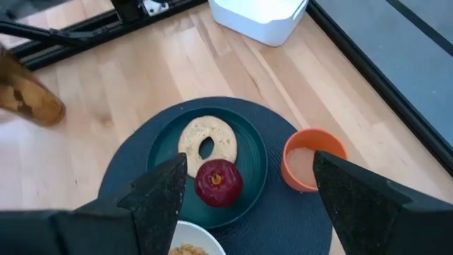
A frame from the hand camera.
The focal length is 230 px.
- Cam-frame fingertip up/down to face the red fruit: down
- sideways move to the red fruit: 19 mm left
- measured depth of the red fruit: 303 mm
